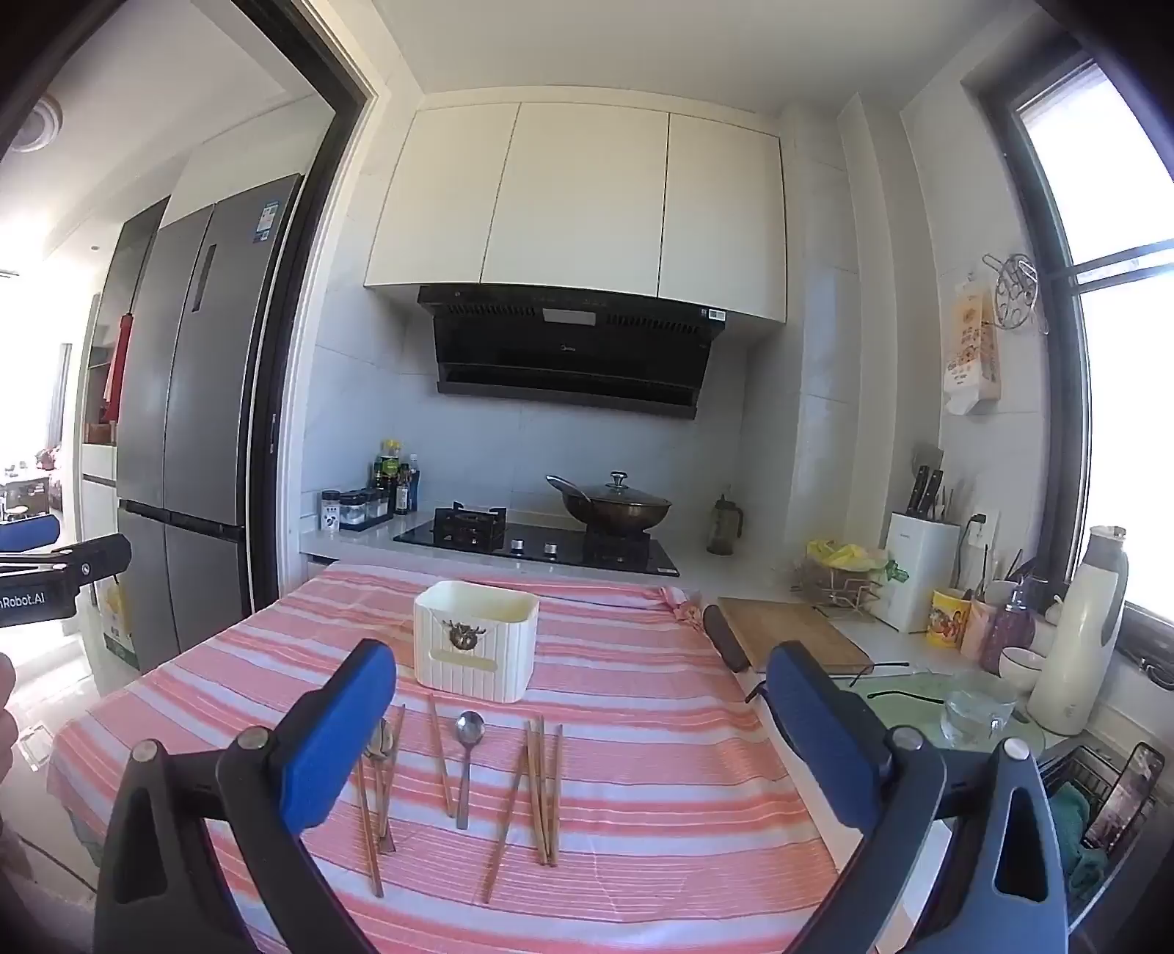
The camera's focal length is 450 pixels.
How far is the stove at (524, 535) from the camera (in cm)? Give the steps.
True span: about 70.0 cm
Opposite edges: (428, 522), (667, 555)
Span in the image = sqrt((667 - 428)^2 + (555 - 522)^2) = 241 px
Distance = focal length * true span / span in the image = 450 * 70.0 / 241 = 130.7 cm
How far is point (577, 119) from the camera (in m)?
1.05
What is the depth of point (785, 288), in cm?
111.2
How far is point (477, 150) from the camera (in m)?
1.08
